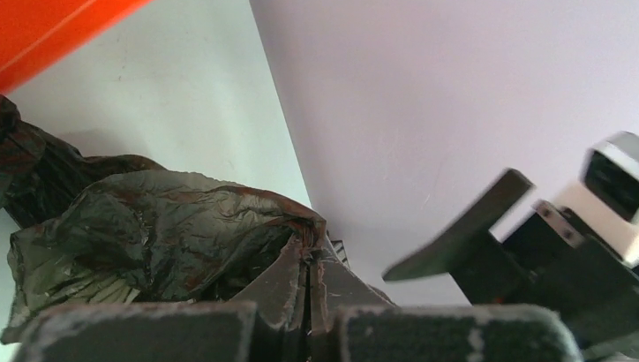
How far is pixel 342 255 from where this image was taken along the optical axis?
945 mm

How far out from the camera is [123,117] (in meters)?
0.533

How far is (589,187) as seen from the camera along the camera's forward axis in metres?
0.254

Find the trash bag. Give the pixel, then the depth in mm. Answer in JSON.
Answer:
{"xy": [158, 244], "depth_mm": 200}

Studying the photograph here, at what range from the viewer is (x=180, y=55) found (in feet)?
2.118

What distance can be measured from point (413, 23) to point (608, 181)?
595 millimetres

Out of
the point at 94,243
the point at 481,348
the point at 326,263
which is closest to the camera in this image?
the point at 481,348

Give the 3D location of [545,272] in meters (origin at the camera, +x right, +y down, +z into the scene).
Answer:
(0.154, 0.062, 0.256)

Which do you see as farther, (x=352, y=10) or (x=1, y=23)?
(x=352, y=10)

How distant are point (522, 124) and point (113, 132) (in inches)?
26.63

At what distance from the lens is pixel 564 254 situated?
25.0 cm

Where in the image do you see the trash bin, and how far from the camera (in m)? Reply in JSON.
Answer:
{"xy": [26, 23], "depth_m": 0.267}

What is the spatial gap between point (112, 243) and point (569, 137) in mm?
719

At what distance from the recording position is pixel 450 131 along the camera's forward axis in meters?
0.757

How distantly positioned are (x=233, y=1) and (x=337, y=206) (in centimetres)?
50.7

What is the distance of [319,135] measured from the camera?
90.4 centimetres

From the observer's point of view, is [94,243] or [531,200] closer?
[94,243]

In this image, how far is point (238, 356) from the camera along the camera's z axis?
31 mm

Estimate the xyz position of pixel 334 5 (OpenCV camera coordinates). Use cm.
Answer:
(3.2, -37.1, 81.3)
